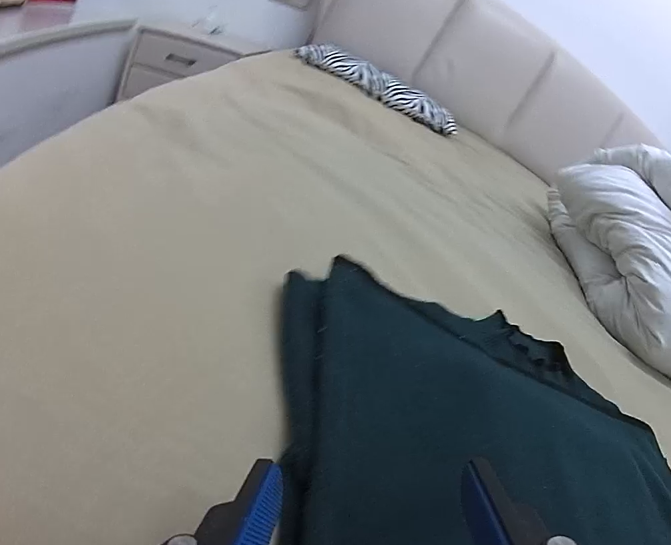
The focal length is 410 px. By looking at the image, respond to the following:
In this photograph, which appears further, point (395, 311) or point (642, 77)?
point (642, 77)

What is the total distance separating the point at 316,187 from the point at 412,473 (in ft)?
1.079

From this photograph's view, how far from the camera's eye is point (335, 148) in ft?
1.934

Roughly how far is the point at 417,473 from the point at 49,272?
242 millimetres

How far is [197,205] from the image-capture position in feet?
1.047

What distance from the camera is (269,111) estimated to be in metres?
0.612

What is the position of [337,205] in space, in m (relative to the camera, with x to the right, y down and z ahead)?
(0.001, -0.072, 0.432)

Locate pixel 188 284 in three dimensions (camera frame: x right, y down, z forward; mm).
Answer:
(-92, 5, 246)

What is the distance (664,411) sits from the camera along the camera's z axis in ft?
1.532

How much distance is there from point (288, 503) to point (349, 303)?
143 millimetres

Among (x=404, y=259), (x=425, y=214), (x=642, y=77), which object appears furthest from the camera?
(x=642, y=77)

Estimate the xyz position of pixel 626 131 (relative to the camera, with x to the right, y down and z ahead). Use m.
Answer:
(1.298, -0.742, 1.470)

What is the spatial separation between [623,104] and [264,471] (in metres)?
2.104

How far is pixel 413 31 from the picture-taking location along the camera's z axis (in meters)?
1.441

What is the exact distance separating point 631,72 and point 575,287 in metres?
1.602

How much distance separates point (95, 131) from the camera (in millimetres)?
359

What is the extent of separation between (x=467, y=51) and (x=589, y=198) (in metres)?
1.029

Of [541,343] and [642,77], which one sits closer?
[541,343]

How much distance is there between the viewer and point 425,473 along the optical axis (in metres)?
0.191

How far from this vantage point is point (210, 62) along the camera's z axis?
4.473 feet

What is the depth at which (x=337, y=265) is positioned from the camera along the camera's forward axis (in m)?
0.298

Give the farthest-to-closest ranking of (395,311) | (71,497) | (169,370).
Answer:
(395,311) → (169,370) → (71,497)

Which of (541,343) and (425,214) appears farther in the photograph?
(425,214)
